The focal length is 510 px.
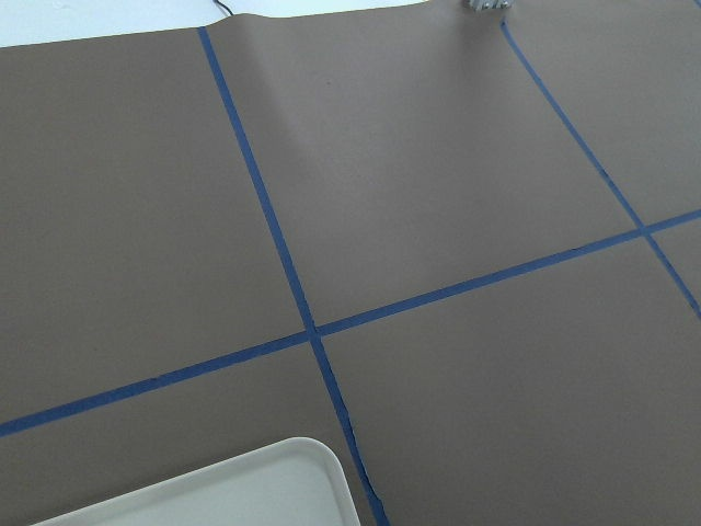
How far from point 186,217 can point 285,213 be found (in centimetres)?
9.3

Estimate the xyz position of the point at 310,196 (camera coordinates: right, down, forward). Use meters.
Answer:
(-0.041, -0.070, 0.516)

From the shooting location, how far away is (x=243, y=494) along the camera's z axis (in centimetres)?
37.9

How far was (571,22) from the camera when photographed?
736 millimetres

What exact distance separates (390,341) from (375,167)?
0.642 feet

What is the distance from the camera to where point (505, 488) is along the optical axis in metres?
0.42

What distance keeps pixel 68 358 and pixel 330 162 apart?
1.001ft

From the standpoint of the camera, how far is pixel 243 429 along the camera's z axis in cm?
40.2

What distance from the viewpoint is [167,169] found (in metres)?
0.50

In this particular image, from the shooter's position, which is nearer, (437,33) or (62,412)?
(62,412)

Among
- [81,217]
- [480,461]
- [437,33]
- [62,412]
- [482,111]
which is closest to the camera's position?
[62,412]

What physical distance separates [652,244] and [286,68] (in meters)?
0.46

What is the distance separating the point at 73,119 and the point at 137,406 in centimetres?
29.8

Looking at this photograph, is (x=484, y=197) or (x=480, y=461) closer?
(x=480, y=461)

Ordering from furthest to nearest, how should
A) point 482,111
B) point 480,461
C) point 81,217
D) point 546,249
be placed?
1. point 482,111
2. point 546,249
3. point 81,217
4. point 480,461

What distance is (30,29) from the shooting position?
2.226 ft

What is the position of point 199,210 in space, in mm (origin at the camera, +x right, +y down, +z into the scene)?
(-144, -52, 485)

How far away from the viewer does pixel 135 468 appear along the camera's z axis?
37.6 cm

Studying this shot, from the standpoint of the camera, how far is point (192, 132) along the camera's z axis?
0.53 m

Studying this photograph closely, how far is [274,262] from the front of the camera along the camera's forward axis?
0.47 metres

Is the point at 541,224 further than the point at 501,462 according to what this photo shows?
Yes

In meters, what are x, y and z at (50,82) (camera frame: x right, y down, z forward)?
(-0.308, -0.188, 0.521)

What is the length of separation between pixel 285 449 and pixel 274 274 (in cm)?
15.5
